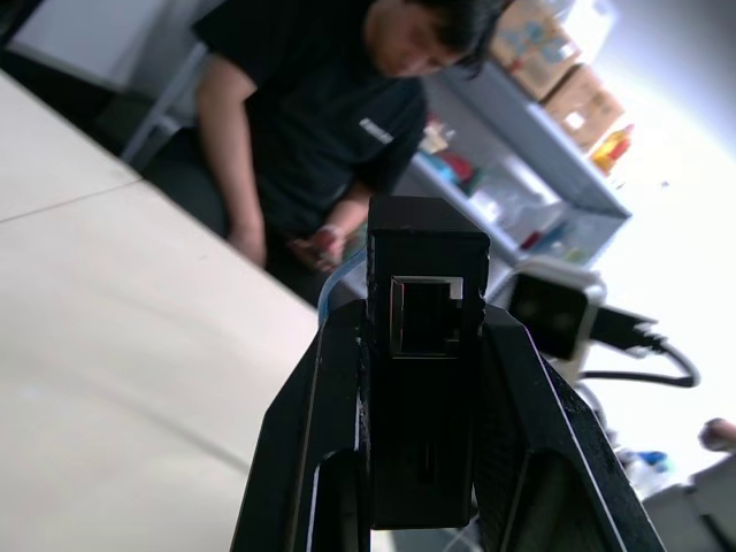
Say which is more distant from the camera: the person at (x=311, y=127) or the box at (x=422, y=345). Answer in JSON.

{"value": "person"}

distance camera pixel (x=452, y=519)
Use centimeters. Answer in JSON.

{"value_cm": 8.9}

In this picture, how far from the camera is pixel (x=288, y=193), in centimeters? Answer in JSON.

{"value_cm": 101.5}

How much larger is the depth of pixel (x=299, y=219) than that of pixel (x=449, y=446), in centimeters? Answer in JSON.

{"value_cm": 97.8}

